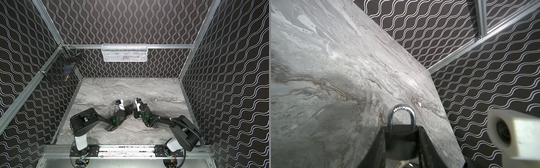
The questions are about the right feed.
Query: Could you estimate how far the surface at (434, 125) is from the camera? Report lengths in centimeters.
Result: approx. 37.4 centimeters
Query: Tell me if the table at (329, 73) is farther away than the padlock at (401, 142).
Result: yep
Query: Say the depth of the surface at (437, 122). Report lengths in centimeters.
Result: approx. 40.3 centimeters
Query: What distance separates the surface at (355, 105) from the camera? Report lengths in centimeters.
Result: approx. 16.8 centimeters
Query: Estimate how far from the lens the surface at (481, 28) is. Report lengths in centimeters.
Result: approx. 53.7 centimeters
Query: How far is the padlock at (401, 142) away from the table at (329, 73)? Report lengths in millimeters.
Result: approx. 159 millimeters
